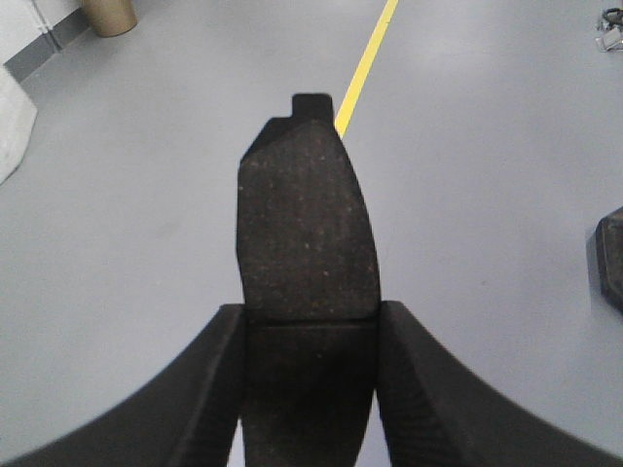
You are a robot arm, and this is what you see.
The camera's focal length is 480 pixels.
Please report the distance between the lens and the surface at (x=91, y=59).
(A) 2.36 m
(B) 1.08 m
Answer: A
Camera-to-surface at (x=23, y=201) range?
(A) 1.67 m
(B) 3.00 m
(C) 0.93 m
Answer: A
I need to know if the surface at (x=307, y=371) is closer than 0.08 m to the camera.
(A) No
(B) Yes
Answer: A
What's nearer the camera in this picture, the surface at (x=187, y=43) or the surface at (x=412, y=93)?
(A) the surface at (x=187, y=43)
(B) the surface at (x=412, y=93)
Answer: B
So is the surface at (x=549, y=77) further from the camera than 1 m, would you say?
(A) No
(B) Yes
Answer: B
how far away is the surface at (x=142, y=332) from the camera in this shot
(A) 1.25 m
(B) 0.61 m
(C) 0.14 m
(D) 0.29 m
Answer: A
